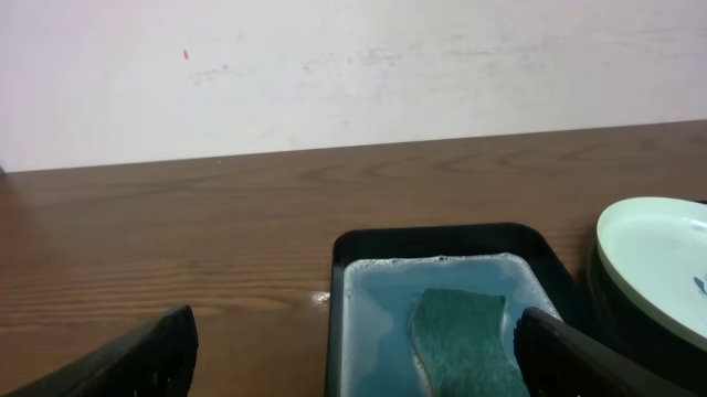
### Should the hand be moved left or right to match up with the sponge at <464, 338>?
Going by the photo, right.

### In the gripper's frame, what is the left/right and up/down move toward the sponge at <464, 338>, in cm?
Go 7.8 cm right and 12.9 cm down.

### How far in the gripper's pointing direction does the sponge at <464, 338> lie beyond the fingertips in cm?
About 11.5 cm, forward only.

